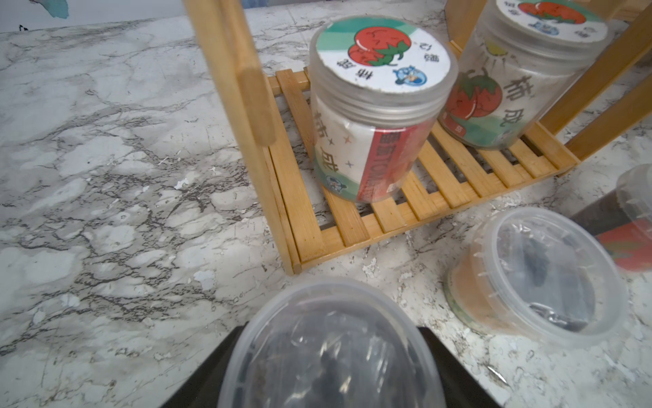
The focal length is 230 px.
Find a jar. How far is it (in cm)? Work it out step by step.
Position in the image: (383, 71)
Edge pixels: (311, 109), (440, 109)
Size in pixels = 440 - 311 = 129 px
Real size ~ 7.2 cm
Depth = focal length * real size / size in pixels = 230 * 7.2 / 129 = 12.8 cm
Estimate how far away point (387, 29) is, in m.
0.141
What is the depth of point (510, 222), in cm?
13.2
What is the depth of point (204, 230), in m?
0.186
